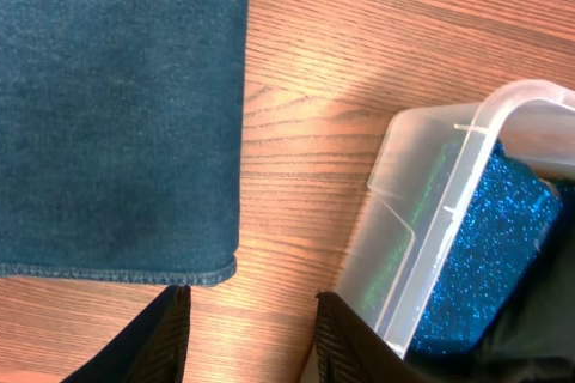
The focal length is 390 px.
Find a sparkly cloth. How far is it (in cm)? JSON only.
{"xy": [514, 208], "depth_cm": 28.0}
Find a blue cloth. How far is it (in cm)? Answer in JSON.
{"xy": [60, 58], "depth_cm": 23.8}
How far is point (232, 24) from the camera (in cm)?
25.6
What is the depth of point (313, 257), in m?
0.340
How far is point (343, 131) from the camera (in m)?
0.320
